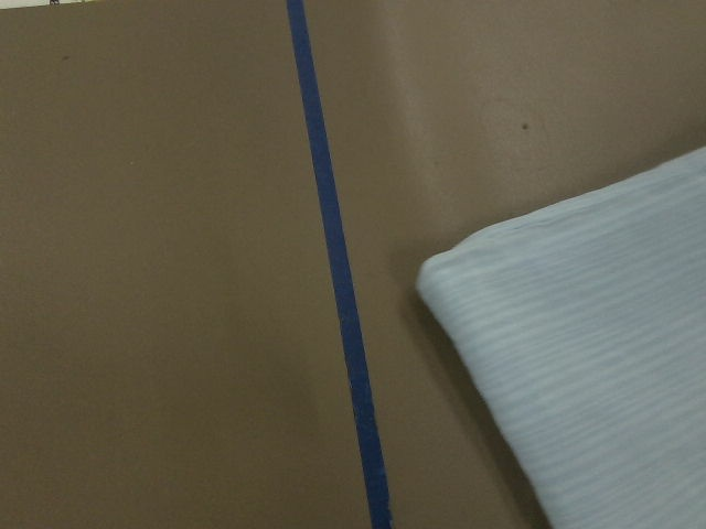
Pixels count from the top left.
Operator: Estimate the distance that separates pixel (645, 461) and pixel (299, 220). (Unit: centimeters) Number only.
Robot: 20.6
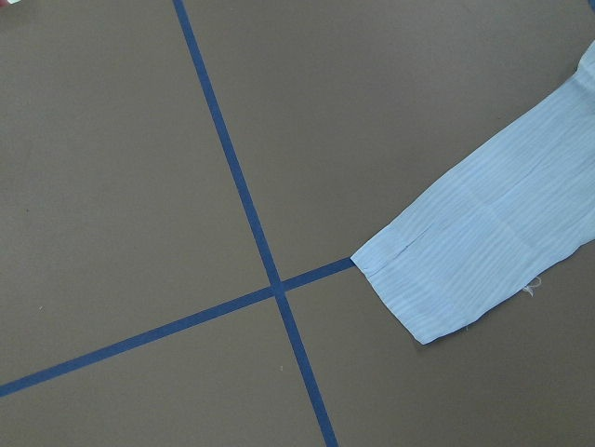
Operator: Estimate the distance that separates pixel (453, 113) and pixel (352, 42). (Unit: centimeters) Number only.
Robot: 12.6
